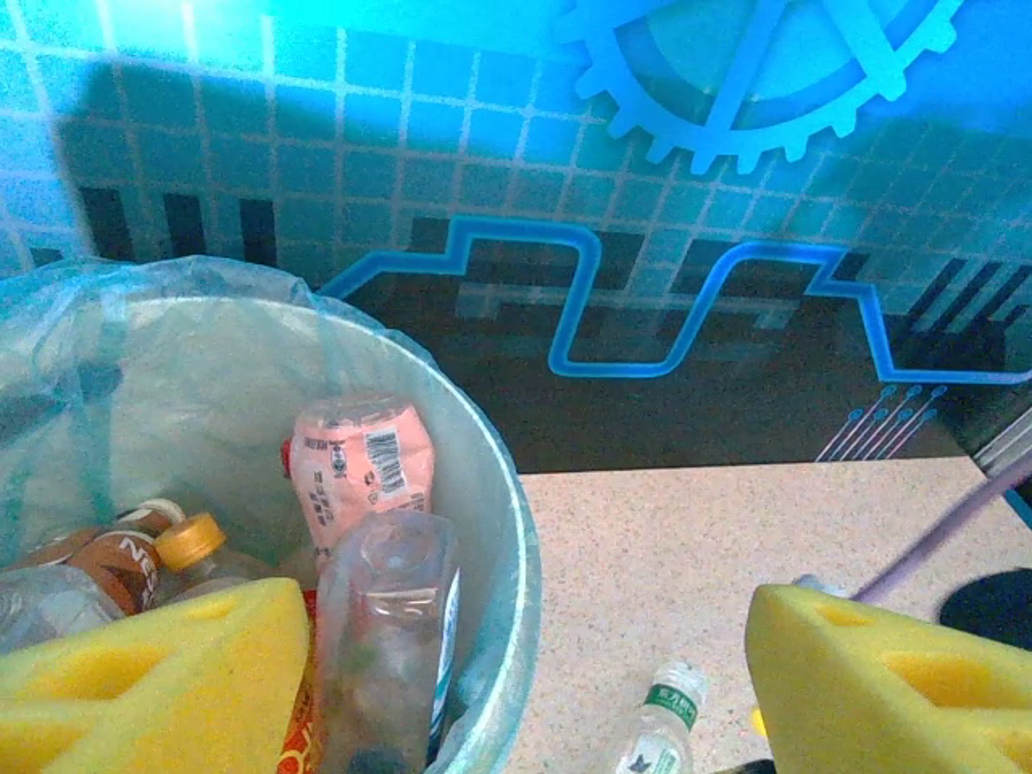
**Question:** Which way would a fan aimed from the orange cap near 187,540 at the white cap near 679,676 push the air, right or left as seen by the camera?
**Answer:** Right

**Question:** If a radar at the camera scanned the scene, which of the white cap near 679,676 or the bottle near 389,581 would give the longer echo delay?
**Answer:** The white cap

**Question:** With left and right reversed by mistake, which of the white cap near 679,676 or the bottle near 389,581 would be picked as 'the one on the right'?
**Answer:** The bottle

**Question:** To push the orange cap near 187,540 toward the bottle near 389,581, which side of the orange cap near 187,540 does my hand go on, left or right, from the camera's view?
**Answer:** Left

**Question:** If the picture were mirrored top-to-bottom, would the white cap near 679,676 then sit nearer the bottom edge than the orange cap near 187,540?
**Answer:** No

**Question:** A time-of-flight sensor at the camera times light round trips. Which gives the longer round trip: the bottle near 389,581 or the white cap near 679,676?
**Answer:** The white cap

